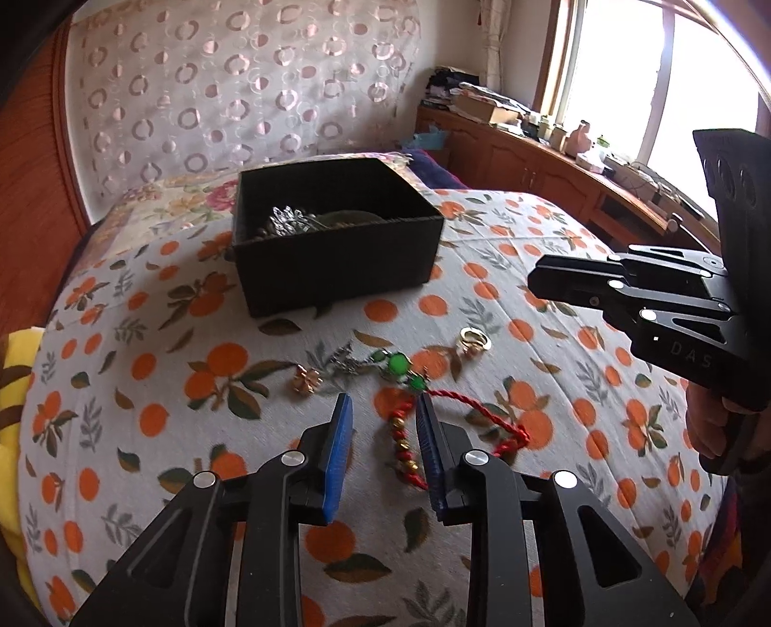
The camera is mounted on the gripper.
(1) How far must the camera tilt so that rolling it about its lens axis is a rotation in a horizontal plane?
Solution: Around 44 degrees.
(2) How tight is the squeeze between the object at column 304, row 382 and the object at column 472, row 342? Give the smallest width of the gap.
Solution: Around 9 centimetres.
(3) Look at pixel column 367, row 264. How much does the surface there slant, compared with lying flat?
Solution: Around 88 degrees.
